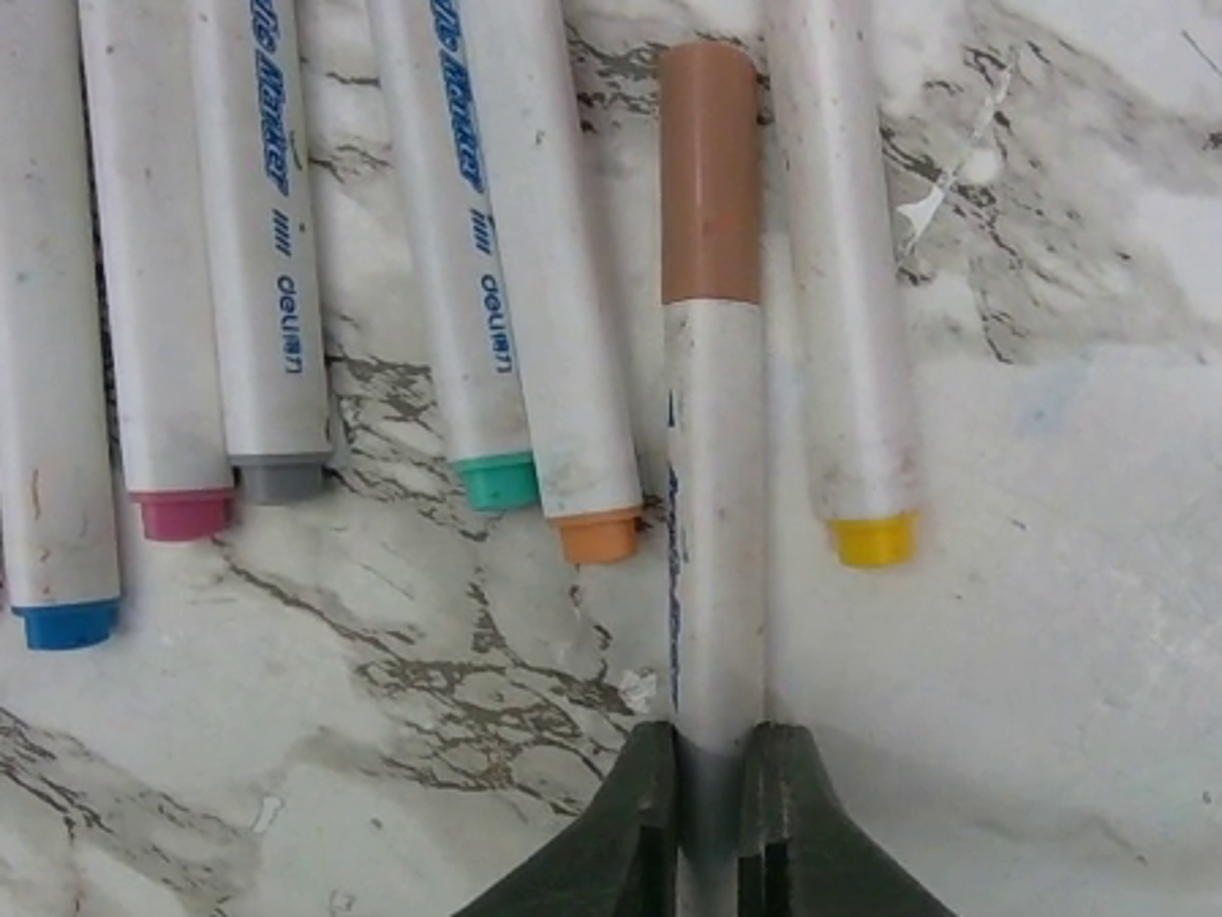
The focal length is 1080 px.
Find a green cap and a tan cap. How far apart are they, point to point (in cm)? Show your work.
Green cap: at (499, 482), depth ≈ 13.8 cm
Tan cap: at (708, 151), depth ≈ 12.8 cm
Gap in the image plane ≈ 4.8 cm
Depth gap = 13.8 − 12.8 = 1.0 cm
Total distance = √(gap in the image plane² + depth gap²) = √(4.8² + 1.0²) = 4.9 cm
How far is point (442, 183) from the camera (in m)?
0.132
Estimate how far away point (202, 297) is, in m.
0.137
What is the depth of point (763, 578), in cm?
14.8
